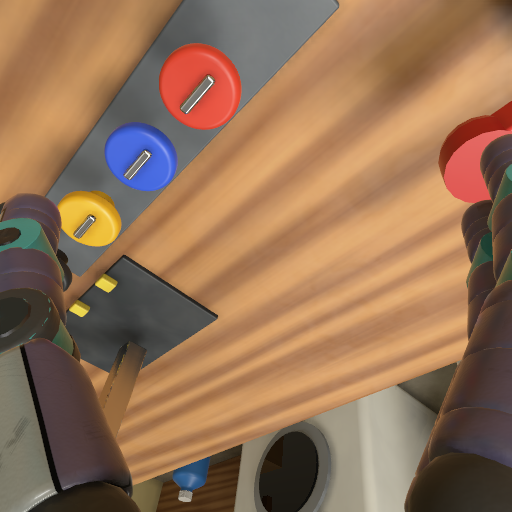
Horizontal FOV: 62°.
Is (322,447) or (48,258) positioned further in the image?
(322,447)

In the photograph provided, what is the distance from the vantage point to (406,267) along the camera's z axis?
384mm

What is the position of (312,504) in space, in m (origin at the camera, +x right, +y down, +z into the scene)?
(0.197, 0.868, 1.493)

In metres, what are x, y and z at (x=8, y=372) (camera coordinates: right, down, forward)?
(-0.040, 0.019, 0.069)

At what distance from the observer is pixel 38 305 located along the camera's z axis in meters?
0.081

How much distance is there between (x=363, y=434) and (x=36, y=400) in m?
1.645

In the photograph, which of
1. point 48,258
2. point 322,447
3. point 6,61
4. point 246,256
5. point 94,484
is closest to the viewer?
point 94,484

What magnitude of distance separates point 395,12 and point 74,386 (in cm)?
27.0

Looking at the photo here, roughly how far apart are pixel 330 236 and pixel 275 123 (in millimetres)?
113

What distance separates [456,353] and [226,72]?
388mm

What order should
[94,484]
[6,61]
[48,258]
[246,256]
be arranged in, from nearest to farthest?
[94,484] → [48,258] → [6,61] → [246,256]

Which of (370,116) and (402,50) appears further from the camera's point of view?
(370,116)

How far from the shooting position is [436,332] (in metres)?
0.439

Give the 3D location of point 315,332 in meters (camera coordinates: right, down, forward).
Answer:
(0.064, 0.083, 0.461)

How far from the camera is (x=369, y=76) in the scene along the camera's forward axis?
278 millimetres

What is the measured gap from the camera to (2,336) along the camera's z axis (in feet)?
0.247

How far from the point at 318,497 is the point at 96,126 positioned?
5.051 feet

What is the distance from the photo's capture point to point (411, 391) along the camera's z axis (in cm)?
190.7

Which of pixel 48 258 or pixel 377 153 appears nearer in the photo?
pixel 48 258

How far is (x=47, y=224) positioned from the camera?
11.0 cm

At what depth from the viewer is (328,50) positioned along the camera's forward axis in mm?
270

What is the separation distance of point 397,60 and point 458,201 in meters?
0.124

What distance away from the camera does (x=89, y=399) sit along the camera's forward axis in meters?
0.070
